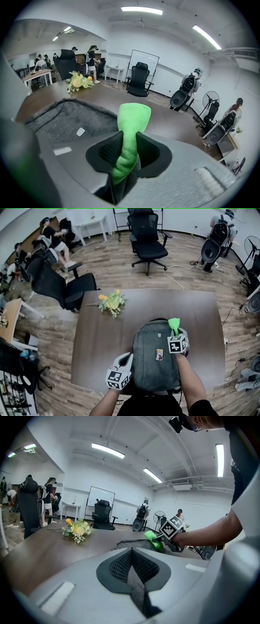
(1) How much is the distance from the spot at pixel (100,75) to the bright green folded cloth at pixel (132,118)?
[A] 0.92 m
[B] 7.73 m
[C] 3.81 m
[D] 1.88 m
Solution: C
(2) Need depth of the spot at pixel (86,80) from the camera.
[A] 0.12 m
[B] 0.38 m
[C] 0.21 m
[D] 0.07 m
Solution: B
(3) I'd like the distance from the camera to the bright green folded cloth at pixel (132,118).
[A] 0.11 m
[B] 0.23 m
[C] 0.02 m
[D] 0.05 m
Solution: A
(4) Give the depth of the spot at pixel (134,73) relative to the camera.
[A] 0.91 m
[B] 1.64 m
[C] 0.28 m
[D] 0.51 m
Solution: B
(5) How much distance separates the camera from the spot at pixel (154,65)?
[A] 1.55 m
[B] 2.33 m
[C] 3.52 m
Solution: B
